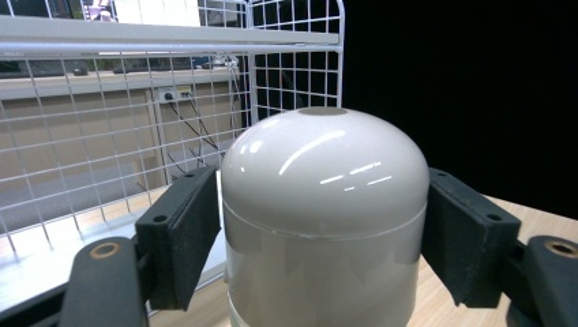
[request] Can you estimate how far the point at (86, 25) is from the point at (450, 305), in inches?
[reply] 12.0 in
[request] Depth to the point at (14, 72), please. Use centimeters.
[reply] 139.4 cm
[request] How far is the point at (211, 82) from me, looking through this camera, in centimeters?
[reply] 166.7 cm
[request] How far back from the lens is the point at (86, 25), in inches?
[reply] 6.1 in
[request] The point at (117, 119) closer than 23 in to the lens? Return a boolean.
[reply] False
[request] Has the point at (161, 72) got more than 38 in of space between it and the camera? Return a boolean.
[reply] True
